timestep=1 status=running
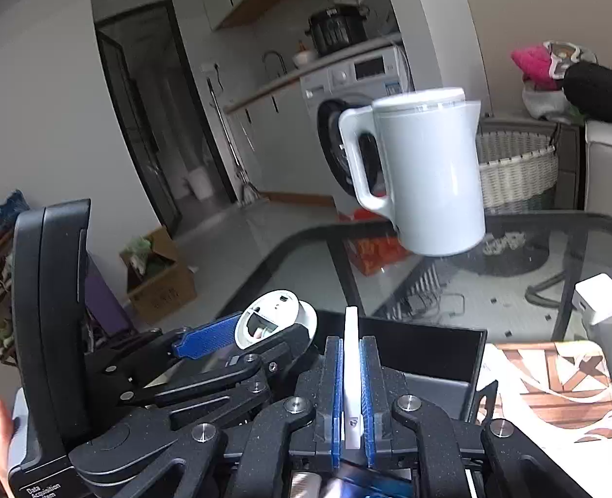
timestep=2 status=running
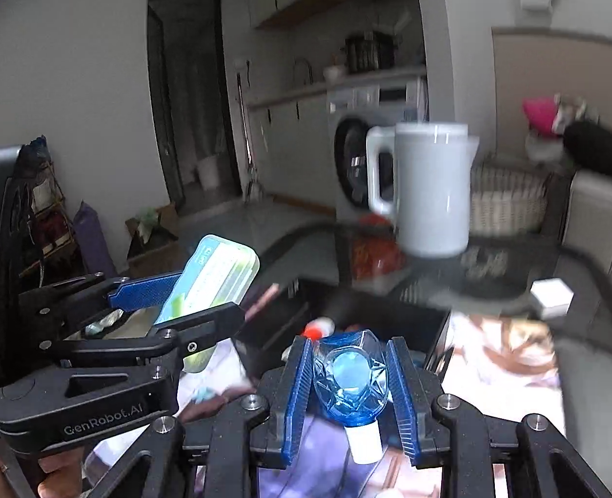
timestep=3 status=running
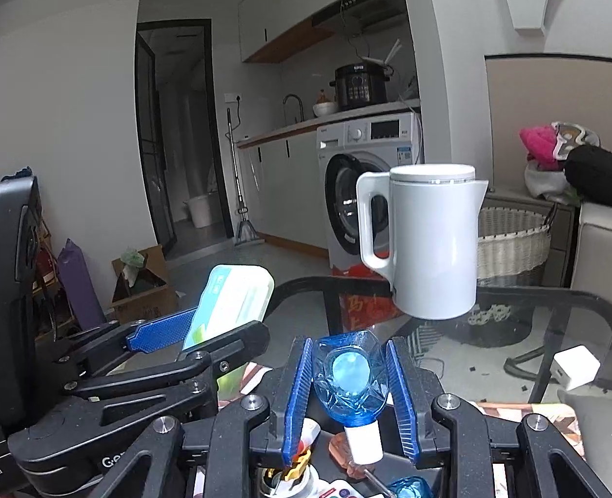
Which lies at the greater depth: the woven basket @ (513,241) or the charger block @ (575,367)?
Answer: the woven basket
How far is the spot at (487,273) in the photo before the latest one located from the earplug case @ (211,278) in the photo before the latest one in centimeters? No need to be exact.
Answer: ~42 cm
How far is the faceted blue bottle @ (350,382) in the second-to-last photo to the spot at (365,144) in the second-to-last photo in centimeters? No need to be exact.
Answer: ~146 cm
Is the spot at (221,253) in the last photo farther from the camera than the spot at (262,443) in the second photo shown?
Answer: yes
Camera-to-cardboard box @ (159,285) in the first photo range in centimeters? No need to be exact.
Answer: ~134 cm
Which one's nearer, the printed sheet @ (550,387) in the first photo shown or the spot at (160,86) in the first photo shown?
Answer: the printed sheet @ (550,387) in the first photo shown
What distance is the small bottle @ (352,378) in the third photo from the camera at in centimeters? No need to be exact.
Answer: ~11 cm
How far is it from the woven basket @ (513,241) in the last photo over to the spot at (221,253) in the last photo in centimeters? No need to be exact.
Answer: ~214 cm
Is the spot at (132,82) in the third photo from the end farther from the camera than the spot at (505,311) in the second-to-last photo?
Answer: yes
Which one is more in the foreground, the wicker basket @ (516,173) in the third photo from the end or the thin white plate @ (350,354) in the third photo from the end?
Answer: the thin white plate
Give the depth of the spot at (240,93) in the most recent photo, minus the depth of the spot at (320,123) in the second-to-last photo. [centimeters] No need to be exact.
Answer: 61 cm
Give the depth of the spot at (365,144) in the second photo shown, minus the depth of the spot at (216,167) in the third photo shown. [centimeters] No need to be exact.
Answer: -101 cm
